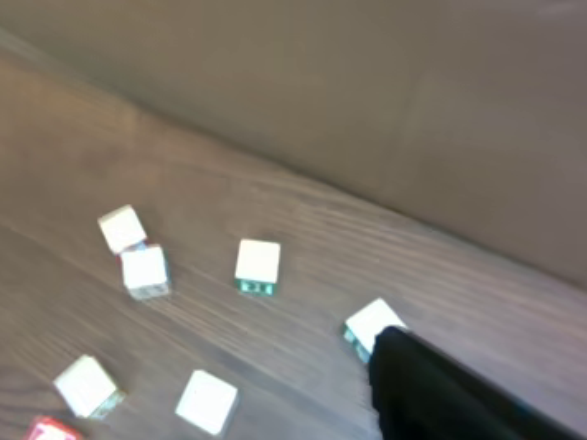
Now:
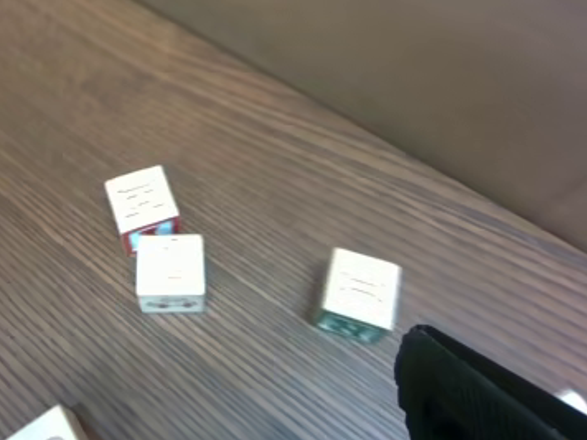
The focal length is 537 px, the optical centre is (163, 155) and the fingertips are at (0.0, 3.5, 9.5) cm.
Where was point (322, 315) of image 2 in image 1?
[239, 282]
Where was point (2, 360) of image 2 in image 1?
[54, 342]
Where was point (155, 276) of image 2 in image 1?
[135, 274]
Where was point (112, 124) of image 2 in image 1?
[101, 184]
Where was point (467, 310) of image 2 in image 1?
[334, 266]
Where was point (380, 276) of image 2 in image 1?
[269, 251]
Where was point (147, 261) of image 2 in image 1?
[129, 266]
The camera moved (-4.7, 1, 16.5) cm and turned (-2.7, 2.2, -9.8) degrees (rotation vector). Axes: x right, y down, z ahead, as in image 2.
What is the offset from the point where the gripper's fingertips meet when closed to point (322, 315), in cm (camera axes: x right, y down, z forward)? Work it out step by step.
In image 1: (239, 282)
Lens distortion: small
Without the rotation = (239, 282) rotated by (2.7, -2.2, 9.8) degrees = (197, 264)
Disparity in x = 197 − 322 = -125 px
Pixels from centre = 197 − 163 = 34 px
Depth = (focal length × move right − pixels from centre × move ahead) / disparity = (537 × (-4.7) − 34 × 16.5) / (-125) = (-2523.9 − 561) / (-125) = -3084.9 / (-125) = 24.7 cm
Right of the camera = (x − centre x) × depth / focal length = (322 − 163) × 24.7 / 537 = 7.3 cm
Down from the camera = (y − centre y) × depth / focal length = (315 − 155) × 24.7 / 537 = 7.4 cm
From the fingertips = (right, down, depth) − fingertips = (7.3, 7.4, 24.7) − (0.0, 3.5, 9.5) = (7.3, 3.9, 15.2) cm
Between the fingers? no
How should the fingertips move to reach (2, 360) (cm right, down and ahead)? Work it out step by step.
In image 1: (54, 342)
Lens distortion: small
Without the rotation = (54, 342) rotated by (2.7, -2.2, 9.8) degrees = (6, 293)
Disparity in y = 293 − 360 = -67 px
Pixels from centre = 293 − 155 = 138 px
Depth = (focal length × move down − pixels from centre × move ahead) / disparity = (537 × 1 − 138 × 16.5) / (-67) = (537 − 2277) / (-67) = -1740 / (-67) = 26.0 cm
Right of the camera = (x − centre x) × depth / focal length = (2 − 163) × 26.0 / 537 = -7.8 cm
Down from the camera = (y − centre y) × depth / focal length = (360 − 155) × 26.0 / 537 = 9.9 cm
From the fingertips = (right, down, depth) − fingertips = (-7.8, 9.9, 26.0) − (0.0, 3.5, 9.5) = (-7.8, 6.4, 16.5) cm
Between the fingers? no
